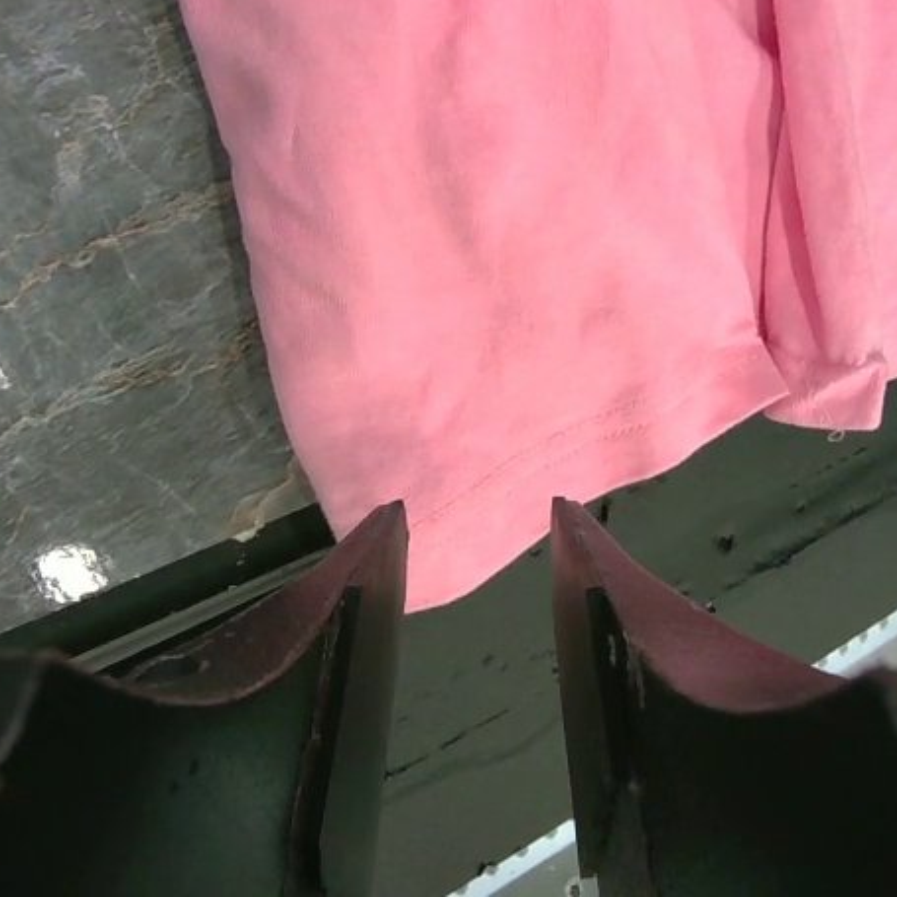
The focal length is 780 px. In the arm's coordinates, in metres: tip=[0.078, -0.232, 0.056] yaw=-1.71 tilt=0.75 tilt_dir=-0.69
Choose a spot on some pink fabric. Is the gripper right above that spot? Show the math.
Pink fabric: pixel (584, 207)
Going straight down, the gripper lands at: (407, 469)
Offset right in the image: about 0.048 m
Offset up in the image: about 0.059 m
Image right, in the arm's axes = (cos(yaw), sin(yaw)) = (cos(-1.71), sin(-1.71)) = (-0.139, -0.990)
Image up, in the arm's axes = (-sin(yaw), cos(yaw)) = (0.990, -0.139)
Move = offset right * image right + offset up * image up = 0.048 * (-0.139, -0.990) + 0.059 * (0.990, -0.139) = (0.052, -0.056) m
New position = tip + move = (0.078, -0.232) + (0.052, -0.056) = (0.130, -0.288) m
Distance to move = sqrt(0.052^2 + (-0.056)^2) = 0.076 m
Lined up (within 0.02 m)? 0.076 >= 0.02, so no
